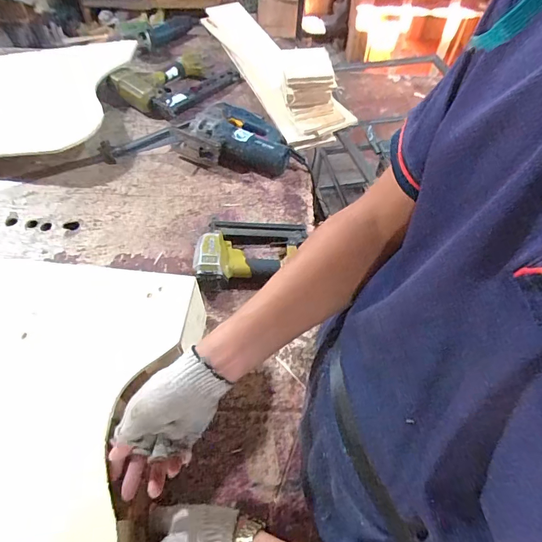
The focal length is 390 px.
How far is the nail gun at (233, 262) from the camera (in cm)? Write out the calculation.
Opposite edges: (194, 247), (296, 251)
Real span ~ 18.8 cm
Span in the image = sqrt((296 - 194)**2 + (251 - 247)**2) = 102 px
Distance = focal length * real span / span in the image = 390 * 18.8 / 102 = 71.9 cm
